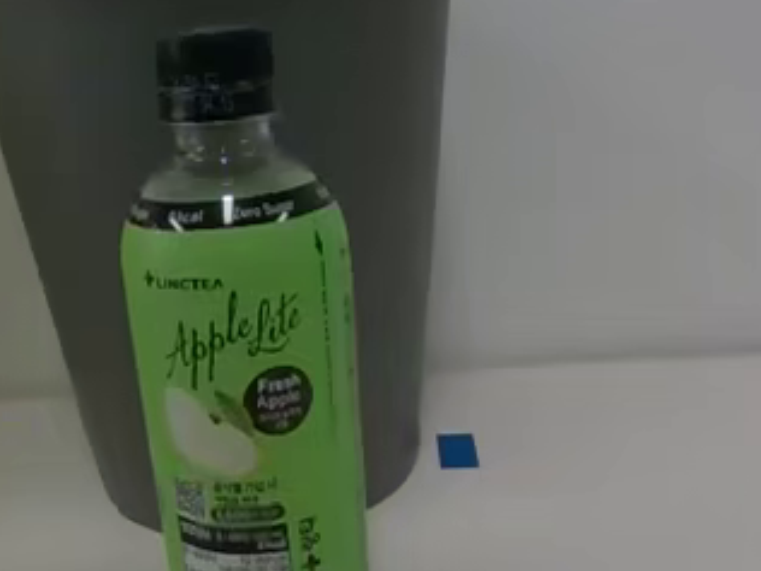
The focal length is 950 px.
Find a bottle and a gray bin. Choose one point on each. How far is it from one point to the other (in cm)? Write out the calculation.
Bottle: pixel (237, 278), depth ≈ 23.2 cm
Gray bin: pixel (68, 80), depth ≈ 31.6 cm
Difference in the image plane ≈ 10.2 cm
Depth difference = 31.6 − 23.2 = 8.4 cm
Total distance = √(difference in the image plane² + depth difference²) = √(10.2² + 8.4²) = 13.2 cm
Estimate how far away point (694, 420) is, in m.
0.478
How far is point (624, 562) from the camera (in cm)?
37.1
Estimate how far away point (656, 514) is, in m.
0.403
